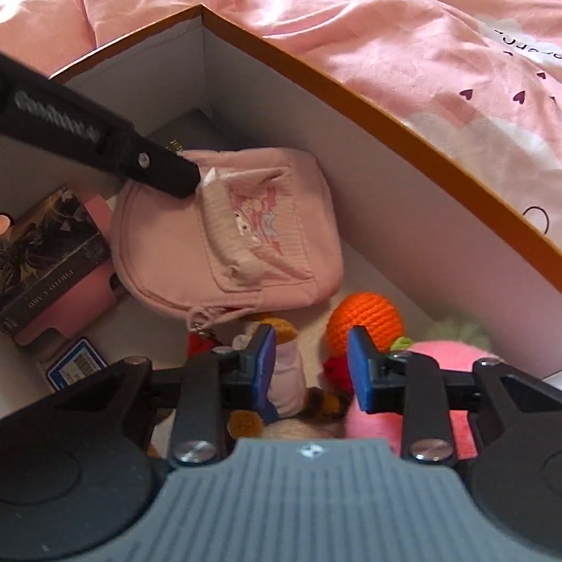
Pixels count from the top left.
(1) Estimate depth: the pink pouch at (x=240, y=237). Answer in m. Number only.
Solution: 0.190
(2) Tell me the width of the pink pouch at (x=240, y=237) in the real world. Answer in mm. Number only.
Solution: 83
